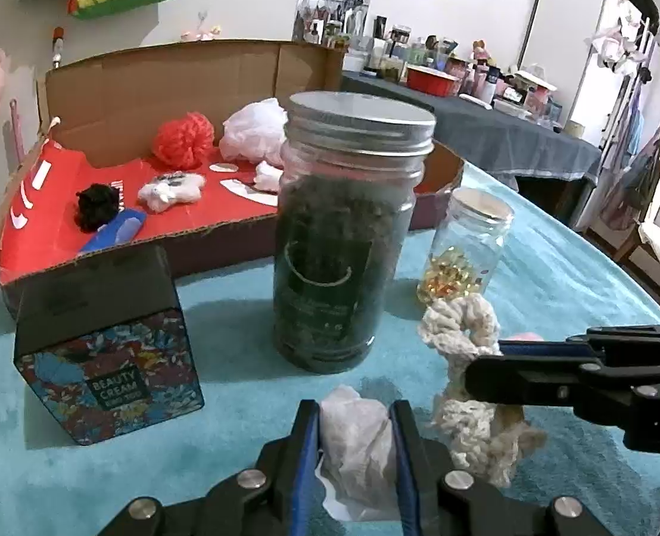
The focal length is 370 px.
[request] Range to the black beauty cream box near (106, 344)?
[reply] Somewhere near 10.7 cm.
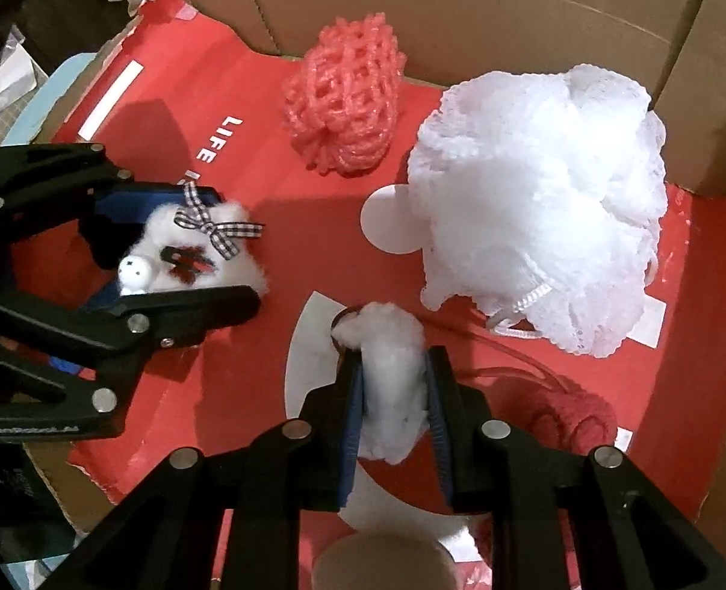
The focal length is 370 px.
[request] Range to the white fluff wad near (392, 380)?
[reply] Somewhere near 10.7 cm.
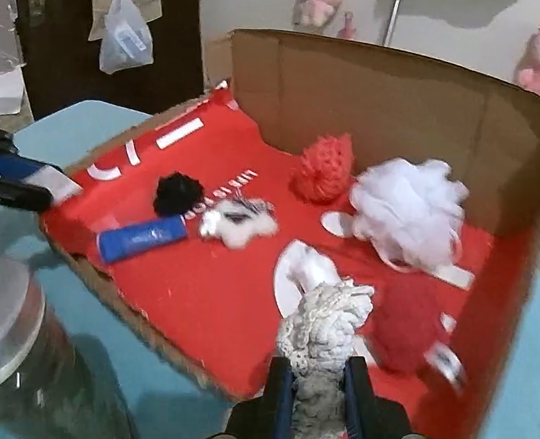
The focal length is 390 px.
[request] Range to the blue roll near (139, 241)?
[reply] Somewhere near 30.6 cm.
